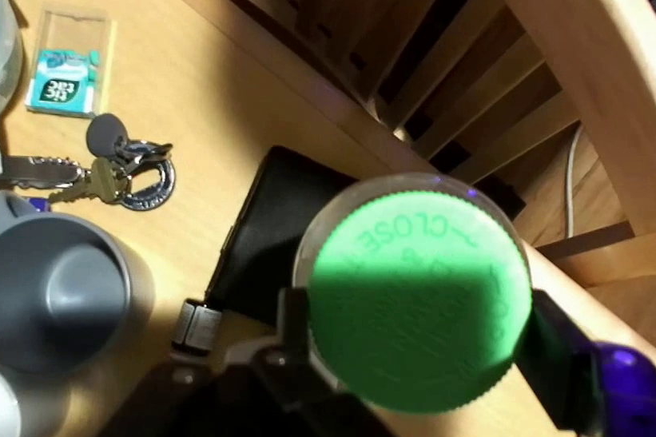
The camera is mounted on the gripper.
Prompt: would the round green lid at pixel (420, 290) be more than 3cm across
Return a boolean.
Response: True

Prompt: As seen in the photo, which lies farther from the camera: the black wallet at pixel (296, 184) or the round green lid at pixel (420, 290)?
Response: The black wallet.

